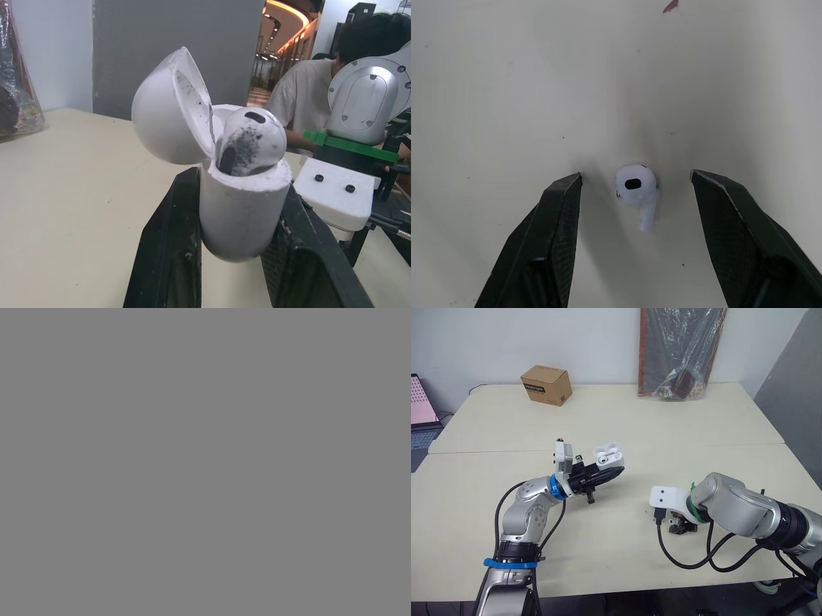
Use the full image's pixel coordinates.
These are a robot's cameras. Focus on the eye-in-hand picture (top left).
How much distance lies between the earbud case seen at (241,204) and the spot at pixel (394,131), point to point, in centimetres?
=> About 20.5 cm.
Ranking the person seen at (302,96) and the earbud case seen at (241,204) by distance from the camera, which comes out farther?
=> the person
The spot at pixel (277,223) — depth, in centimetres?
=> Somewhere near 6.5 cm.
